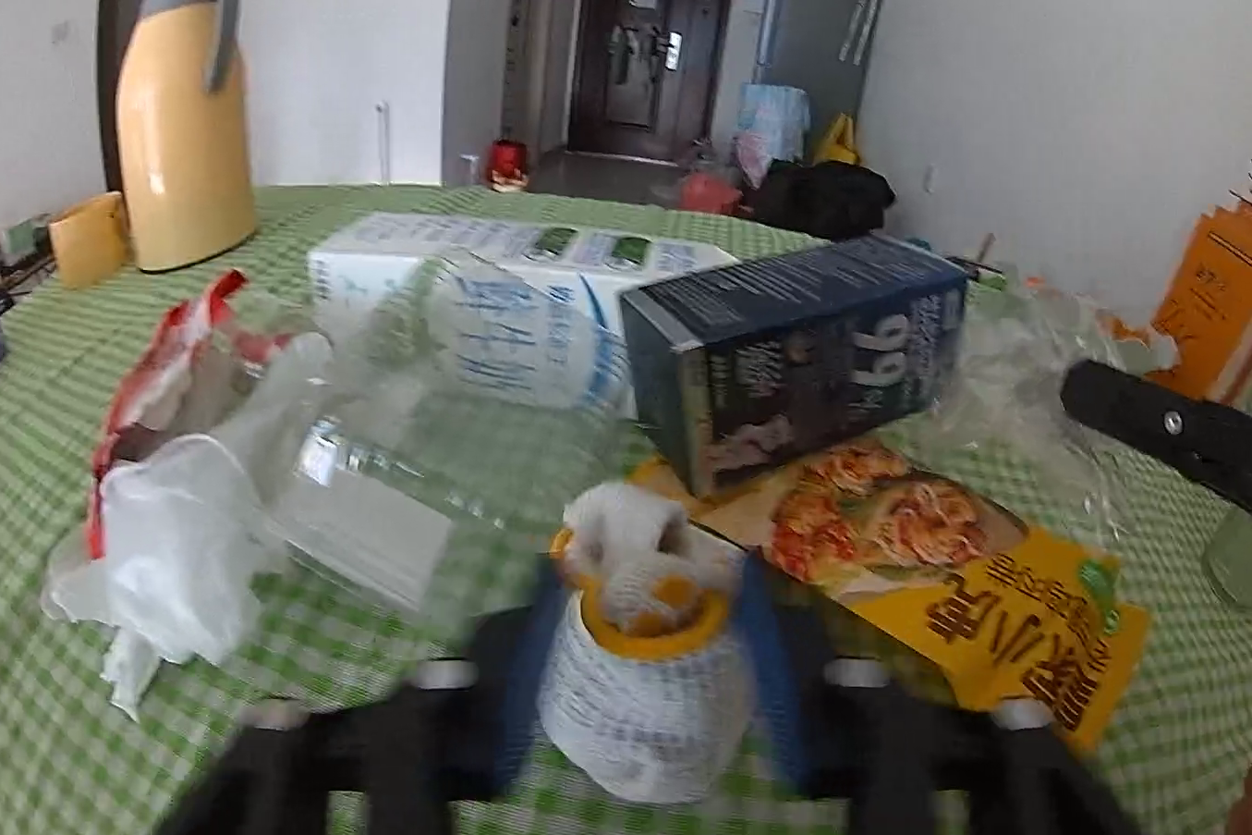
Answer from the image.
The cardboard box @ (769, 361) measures 7.4 centimeters across.
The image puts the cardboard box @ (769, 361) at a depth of 18.0 centimeters.
